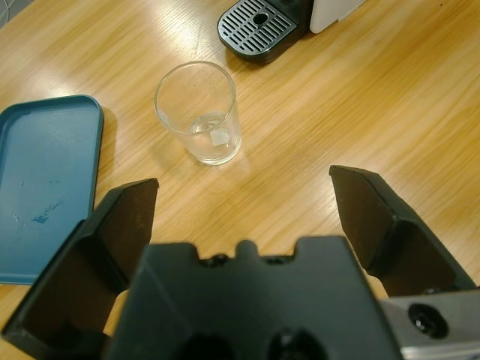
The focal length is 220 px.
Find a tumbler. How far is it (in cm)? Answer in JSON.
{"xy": [199, 112], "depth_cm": 26.5}
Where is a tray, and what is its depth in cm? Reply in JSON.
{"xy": [44, 172], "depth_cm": 28.6}
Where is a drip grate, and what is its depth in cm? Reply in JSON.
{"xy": [257, 26], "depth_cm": 27.0}
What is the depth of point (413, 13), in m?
0.28
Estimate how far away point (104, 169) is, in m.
0.28
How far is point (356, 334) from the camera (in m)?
0.04
